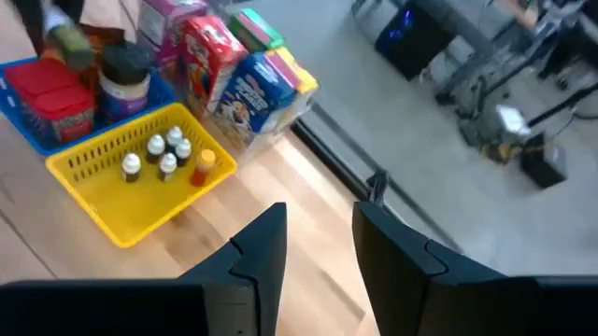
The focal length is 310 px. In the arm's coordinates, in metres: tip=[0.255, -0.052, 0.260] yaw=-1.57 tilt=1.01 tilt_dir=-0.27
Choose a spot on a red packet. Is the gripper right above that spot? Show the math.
Red packet: pixel (59, 104)
Where the gripper would land: (205, 318)
Gap right in the picture ≈ -0.176 m
Gap up in the picture ≈ 0.158 m
Picture right, in the arm's axes = (cos(yaw), sin(yaw)) = (cos(-1.57), sin(-1.57)) = (0.001, -1.000)
Picture up, in the arm's axes = (-sin(yaw), cos(yaw)) = (1.000, 0.001)
Move = gap right · picture right + gap up · picture up = -0.176 · (0.001, -1.000) + 0.158 · (1.000, 0.001) = (0.158, 0.176) m
New position = tip + move = (0.255, -0.052) + (0.158, 0.176) = (0.413, 0.124) m
Distance to move = √(0.158² + 0.176²) = 0.237 m
Lined up (within 0.02 m)? 0.237 ≥ 0.02, so no
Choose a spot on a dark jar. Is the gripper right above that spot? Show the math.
Dark jar: pixel (124, 82)
Where the gripper would land: (205, 318)
Gap right in the picture ≈ -0.131 m
Gap up in the picture ≈ 0.197 m
Picture right, in the arm's axes = (cos(yaw), sin(yaw)) = (cos(-1.57), sin(-1.57)) = (0.001, -1.000)
Picture up, in the arm's axes = (-sin(yaw), cos(yaw)) = (1.000, 0.001)
Move = gap right · picture right + gap up · picture up = -0.131 · (0.001, -1.000) + 0.197 · (1.000, 0.001) = (0.197, 0.131) m
New position = tip + move = (0.255, -0.052) + (0.197, 0.131) = (0.452, 0.079) m
Distance to move = √(0.197² + 0.131²) = 0.237 m
Lined up (within 0.02 m)? 0.237 ≥ 0.02, so no
